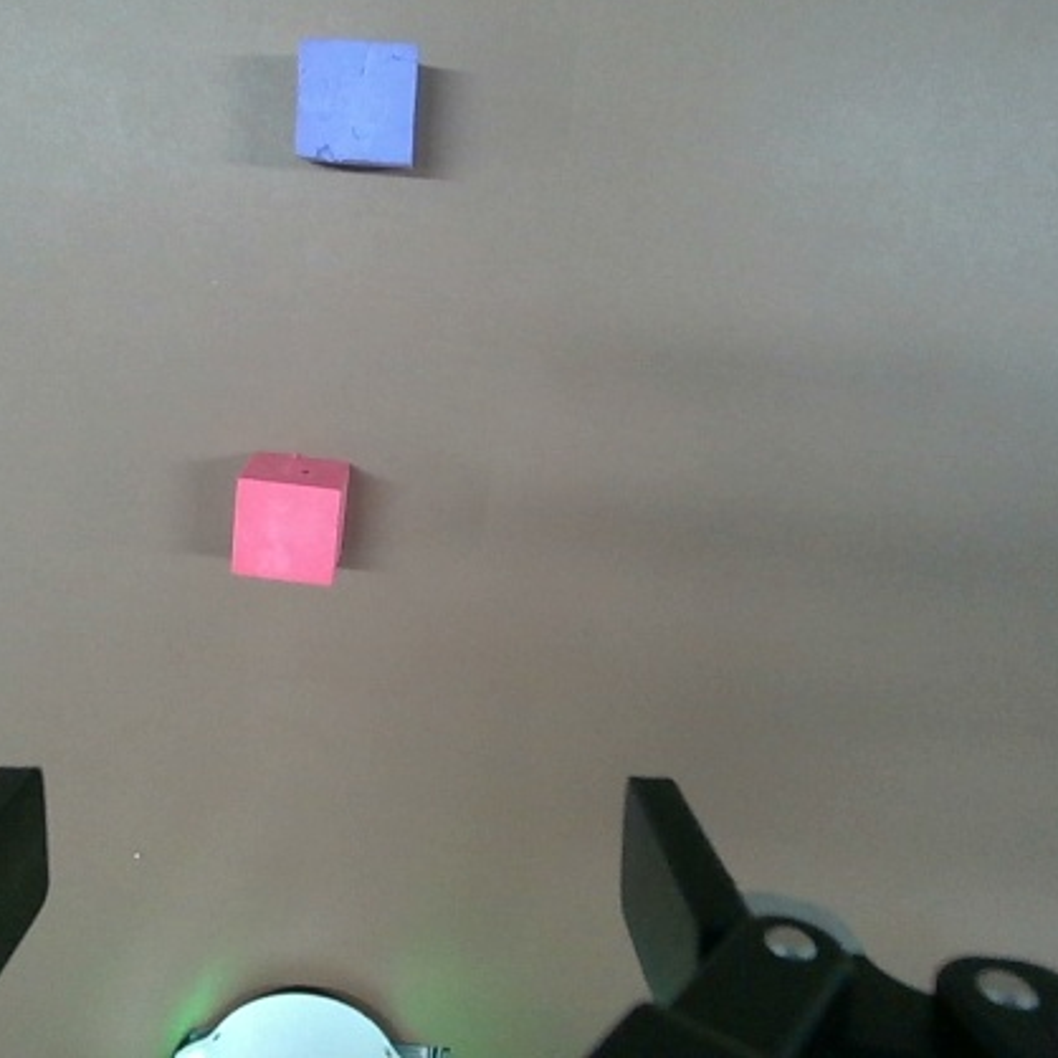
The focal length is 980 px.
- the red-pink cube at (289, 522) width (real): 6 centimetres
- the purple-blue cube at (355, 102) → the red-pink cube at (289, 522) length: 23 centimetres
